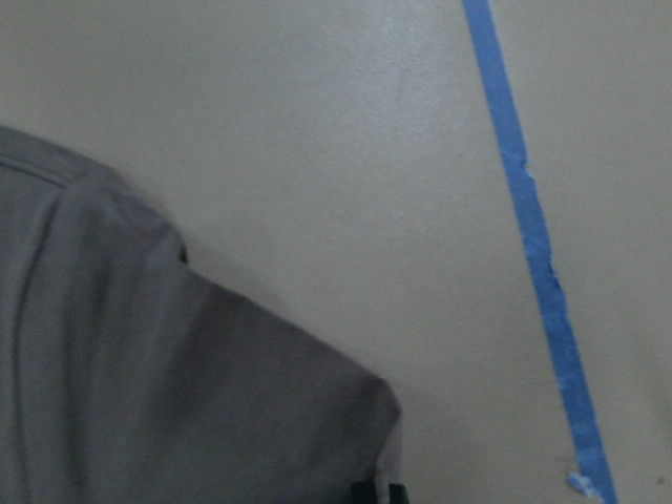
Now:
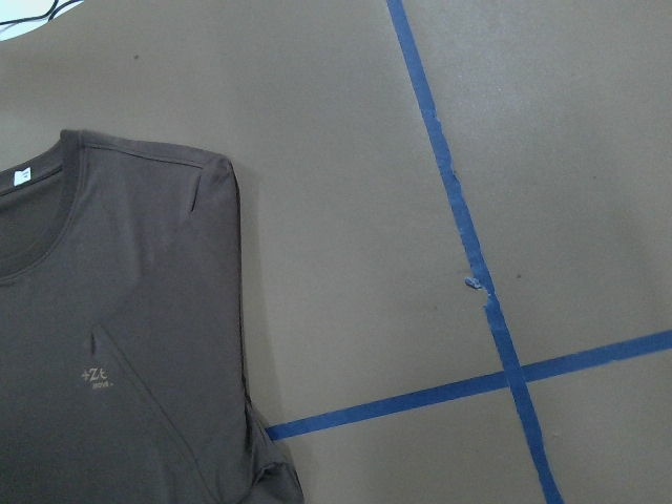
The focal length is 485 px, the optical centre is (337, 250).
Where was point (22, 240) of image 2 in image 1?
out of view
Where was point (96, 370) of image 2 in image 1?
out of view
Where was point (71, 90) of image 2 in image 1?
out of view
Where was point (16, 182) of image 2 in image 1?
out of view
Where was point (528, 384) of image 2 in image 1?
out of view
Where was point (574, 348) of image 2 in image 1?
out of view
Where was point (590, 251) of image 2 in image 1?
out of view
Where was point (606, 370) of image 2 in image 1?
out of view
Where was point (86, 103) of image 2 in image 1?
out of view
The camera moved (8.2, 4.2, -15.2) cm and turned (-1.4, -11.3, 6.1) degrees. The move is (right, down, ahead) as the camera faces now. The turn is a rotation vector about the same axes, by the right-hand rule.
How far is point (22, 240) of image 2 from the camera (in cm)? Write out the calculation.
In image 1: out of view, so can't triangulate
Depth by eye: about 42.7 cm
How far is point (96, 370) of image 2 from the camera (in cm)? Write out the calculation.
In image 1: out of view, so can't triangulate
Depth by eye: about 38.8 cm
